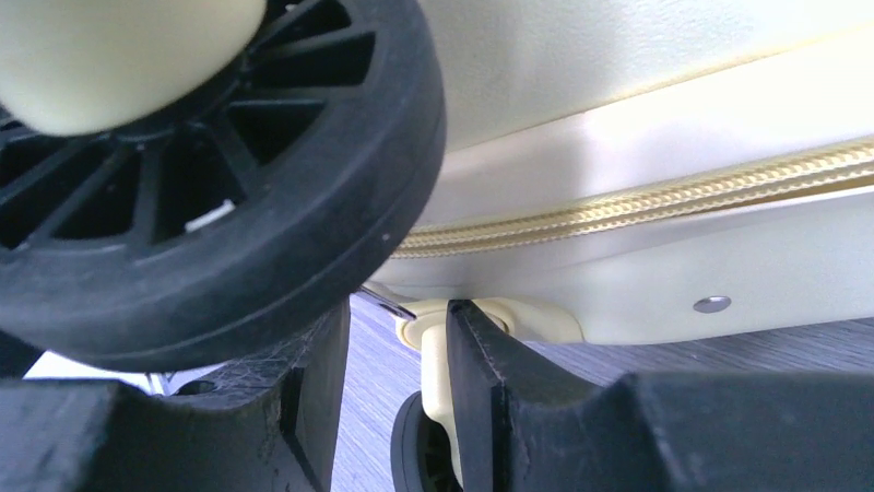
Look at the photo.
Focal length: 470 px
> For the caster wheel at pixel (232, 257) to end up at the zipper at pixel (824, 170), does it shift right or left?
right
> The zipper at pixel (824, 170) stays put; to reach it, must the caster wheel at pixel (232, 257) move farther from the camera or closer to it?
farther
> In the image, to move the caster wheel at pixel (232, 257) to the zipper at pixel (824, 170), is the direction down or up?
up
